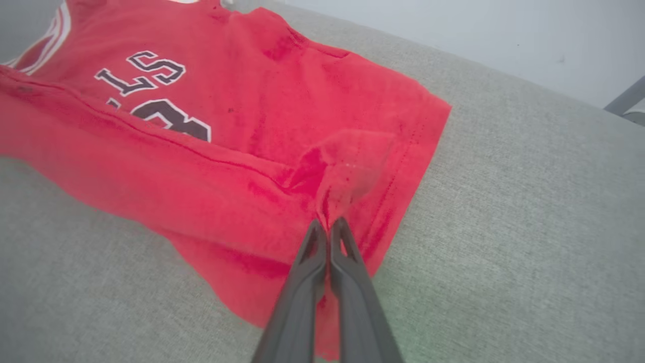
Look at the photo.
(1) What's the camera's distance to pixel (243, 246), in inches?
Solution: 5.6 in.
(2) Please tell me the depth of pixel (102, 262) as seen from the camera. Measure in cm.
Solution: 16.0 cm.
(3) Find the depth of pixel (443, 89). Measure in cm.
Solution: 22.9 cm.
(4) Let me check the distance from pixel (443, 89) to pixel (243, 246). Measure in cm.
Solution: 21.9 cm.
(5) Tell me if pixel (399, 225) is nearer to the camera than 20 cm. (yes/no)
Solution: Yes.
